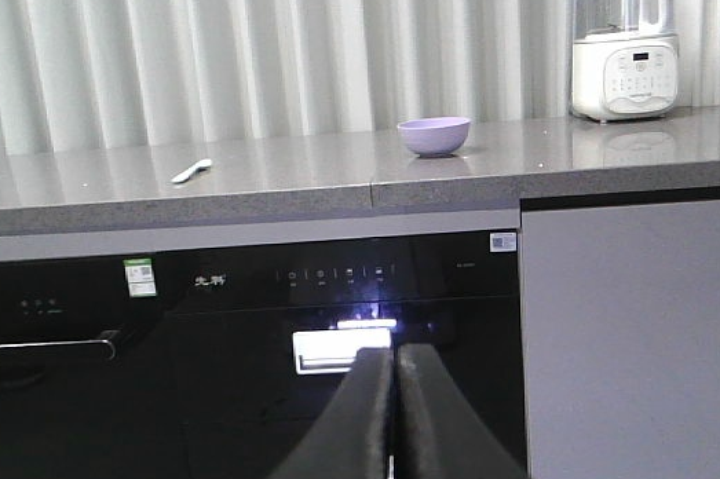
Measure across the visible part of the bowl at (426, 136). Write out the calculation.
Actual span ≈ 11.9 cm
Endpoints: (402, 136), (466, 136)
Apparent span = 466 - 402 = 64 px
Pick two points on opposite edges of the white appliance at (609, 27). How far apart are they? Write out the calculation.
Actual span ≈ 21.4 cm
Endpoints: (574, 27), (673, 27)
Apparent span = 673 - 574 = 99 px
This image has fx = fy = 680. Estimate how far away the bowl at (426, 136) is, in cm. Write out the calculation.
Depth = focal length × actual span / apparent span = 680 × 11.9 / 64 = 126.4 cm
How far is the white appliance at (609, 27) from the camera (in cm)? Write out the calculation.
Depth = focal length × actual span / apparent span = 680 × 21.4 / 99 = 147.0 cm
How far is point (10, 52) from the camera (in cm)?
170.6
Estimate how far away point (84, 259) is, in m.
1.109
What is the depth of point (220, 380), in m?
1.143
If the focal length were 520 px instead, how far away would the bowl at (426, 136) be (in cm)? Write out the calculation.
Depth = focal length × actual span / apparent span = 520 × 11.9 / 64 = 96.7 cm
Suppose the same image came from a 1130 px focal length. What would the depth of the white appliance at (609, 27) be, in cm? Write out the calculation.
Depth = focal length × actual span / apparent span = 1130 × 21.4 / 99 = 244.3 cm
